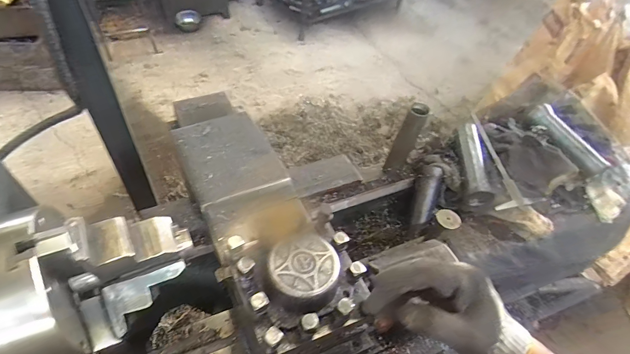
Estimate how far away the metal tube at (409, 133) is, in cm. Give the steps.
Edges: (423, 103), (391, 170)
True size ≈ 16.5 cm
Size in pixels = sqrt((423 - 391)^2 + (170 - 103)^2) = 74 px
Focal length ≈ 350 px
Depth = focal length * true size / size in pixels = 350 * 16.5 / 74 = 78.0 cm
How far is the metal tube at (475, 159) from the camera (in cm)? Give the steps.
Edges: (470, 120), (480, 207)
True size ≈ 19.3 cm
Size in pixels = sqrt((480 - 470)^2 + (207 - 120)^2) = 88 px
Depth = focal length * true size / size in pixels = 350 * 19.3 / 88 = 76.8 cm
